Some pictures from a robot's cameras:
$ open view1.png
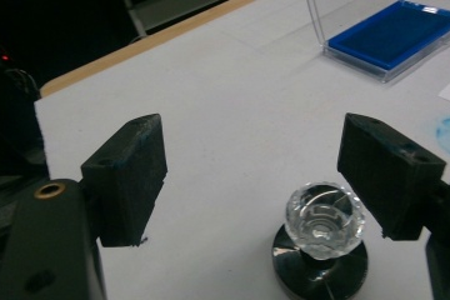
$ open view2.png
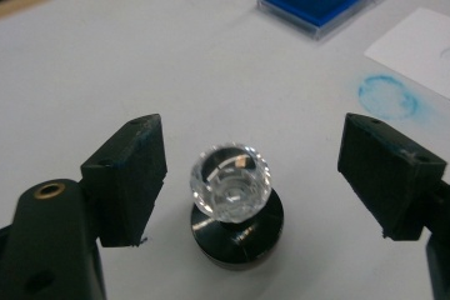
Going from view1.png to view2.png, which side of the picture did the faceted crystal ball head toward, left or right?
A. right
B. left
B
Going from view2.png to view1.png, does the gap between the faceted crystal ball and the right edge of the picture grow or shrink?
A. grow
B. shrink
B
